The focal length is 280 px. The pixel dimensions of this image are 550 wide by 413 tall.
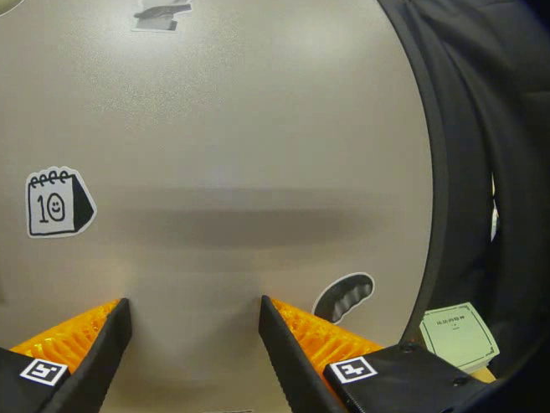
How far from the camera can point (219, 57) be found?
138 mm

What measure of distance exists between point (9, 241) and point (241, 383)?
203mm

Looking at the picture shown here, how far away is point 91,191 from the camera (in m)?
0.122

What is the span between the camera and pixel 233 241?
0.151 m

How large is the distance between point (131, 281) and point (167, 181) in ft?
0.236

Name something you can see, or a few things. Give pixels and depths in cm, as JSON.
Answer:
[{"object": "stickered door", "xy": [201, 161], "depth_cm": 14.1}]

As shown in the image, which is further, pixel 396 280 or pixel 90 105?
pixel 396 280

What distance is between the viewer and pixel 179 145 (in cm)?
13.7

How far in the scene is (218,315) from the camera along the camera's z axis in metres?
0.154

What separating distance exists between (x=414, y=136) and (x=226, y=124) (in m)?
0.152

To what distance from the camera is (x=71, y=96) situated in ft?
0.359

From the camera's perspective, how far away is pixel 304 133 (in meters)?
0.157

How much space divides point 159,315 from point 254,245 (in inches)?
3.05

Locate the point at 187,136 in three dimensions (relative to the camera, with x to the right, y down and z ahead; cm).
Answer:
(-4.8, -4.5, 13.8)

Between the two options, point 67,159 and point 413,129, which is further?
point 413,129

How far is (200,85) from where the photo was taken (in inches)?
5.34

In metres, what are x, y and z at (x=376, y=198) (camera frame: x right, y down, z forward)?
(0.072, -0.005, 0.178)
